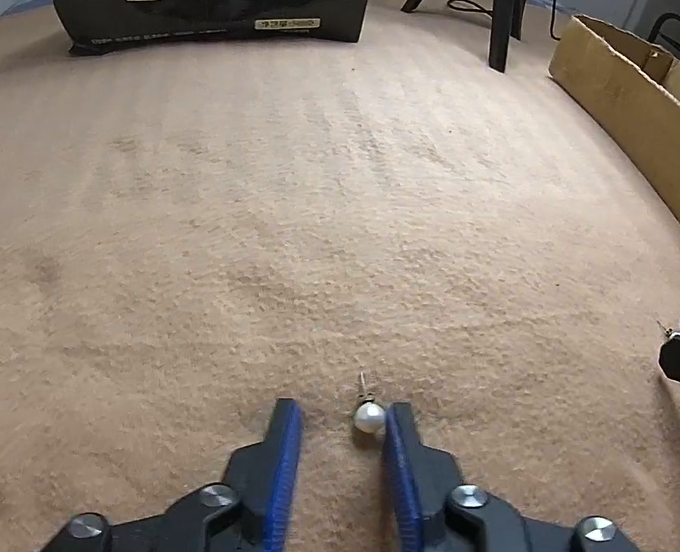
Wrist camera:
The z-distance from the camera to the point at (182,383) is 12.3 centimeters.
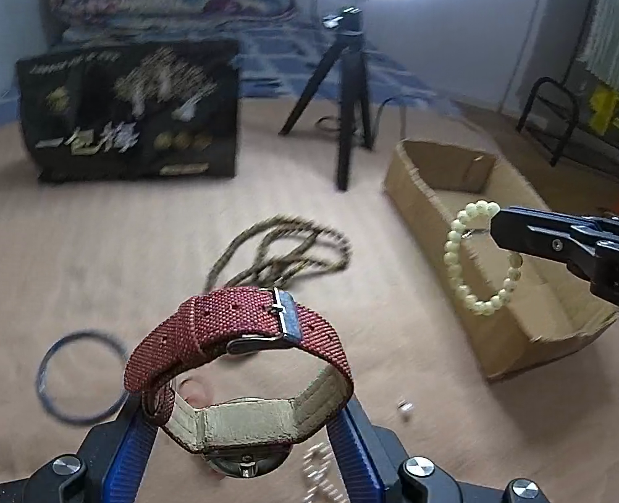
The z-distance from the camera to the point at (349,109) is 40.0 centimeters.
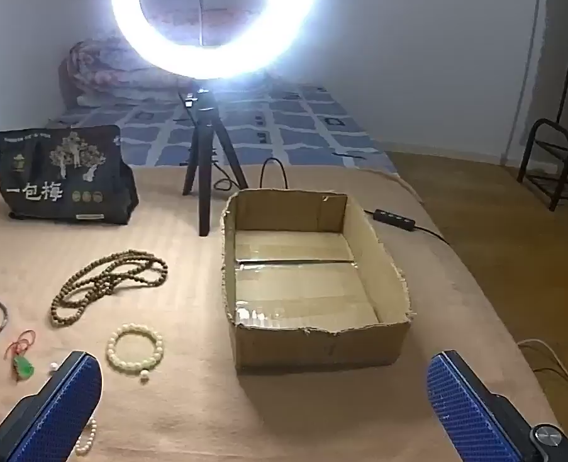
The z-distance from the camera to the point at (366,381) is 34.5 centimeters.
